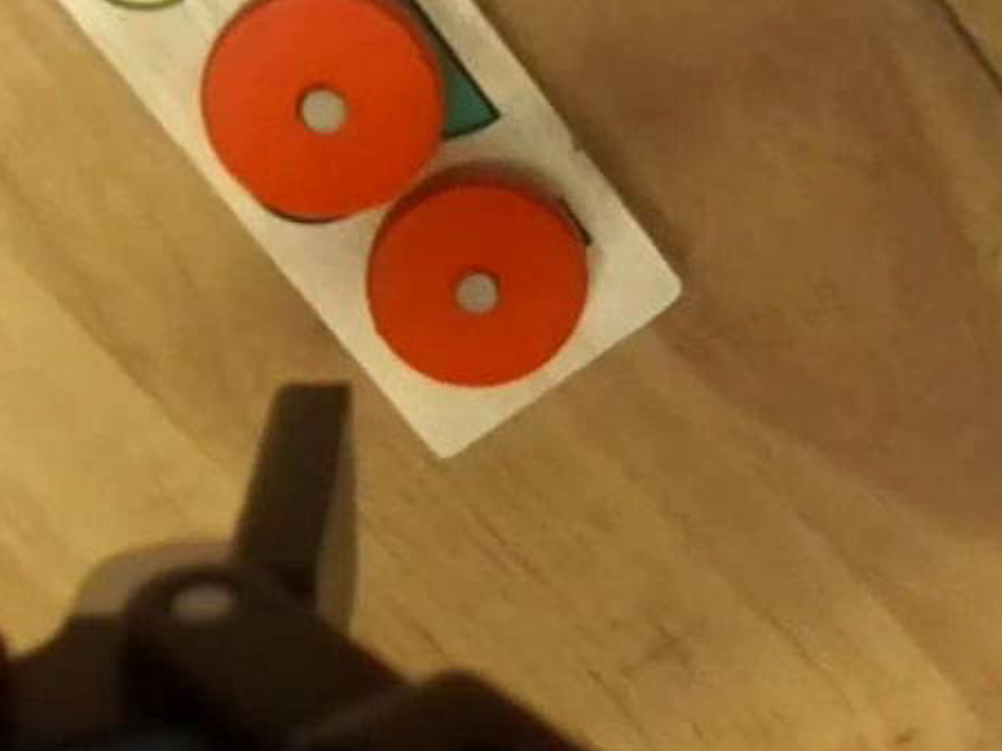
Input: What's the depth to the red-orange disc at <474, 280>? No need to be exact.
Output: 0.26 m.
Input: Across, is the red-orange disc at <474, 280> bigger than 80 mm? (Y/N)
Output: N.
